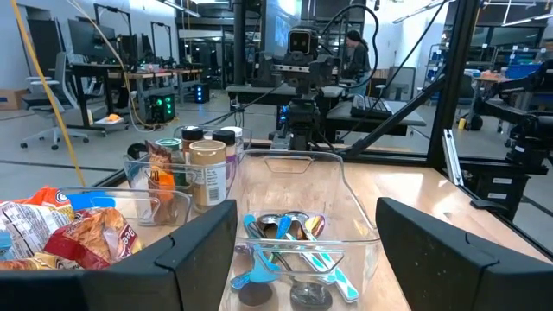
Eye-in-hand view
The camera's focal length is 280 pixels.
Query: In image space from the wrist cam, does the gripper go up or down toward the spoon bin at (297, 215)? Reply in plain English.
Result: Per the wrist feed, pointing the jaws at the spoon bin at (297, 215) needs a move down.
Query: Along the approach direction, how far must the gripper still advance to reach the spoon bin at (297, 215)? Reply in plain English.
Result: Only counting the approach direction, the spoon bin at (297, 215) is forward of the fingertip plane by 11.2 inches.
